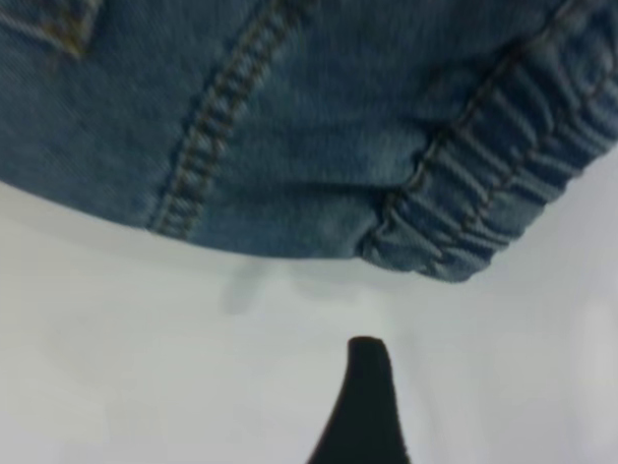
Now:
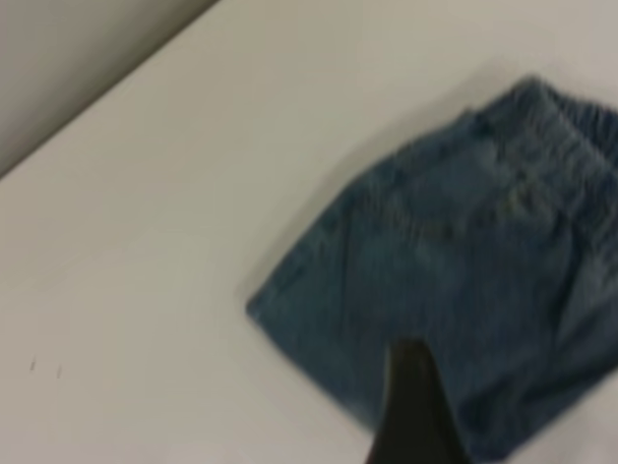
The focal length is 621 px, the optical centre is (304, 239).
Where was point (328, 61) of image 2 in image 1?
out of view
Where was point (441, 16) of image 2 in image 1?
out of view
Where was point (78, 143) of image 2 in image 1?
out of view
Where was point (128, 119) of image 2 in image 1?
out of view
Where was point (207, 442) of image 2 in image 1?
out of view
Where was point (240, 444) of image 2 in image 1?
[9, 422]
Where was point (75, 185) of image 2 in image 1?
out of view
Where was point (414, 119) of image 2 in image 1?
out of view
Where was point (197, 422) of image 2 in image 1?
out of view
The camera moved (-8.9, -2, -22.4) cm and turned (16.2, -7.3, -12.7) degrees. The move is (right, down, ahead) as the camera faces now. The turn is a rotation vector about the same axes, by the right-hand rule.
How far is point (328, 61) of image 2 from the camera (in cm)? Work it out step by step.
In image 1: out of view, so can't triangulate
Estimated depth ≈ 58.7 cm
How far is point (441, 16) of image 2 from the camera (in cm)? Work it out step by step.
In image 1: out of view, so can't triangulate
Estimated depth ≈ 57.2 cm
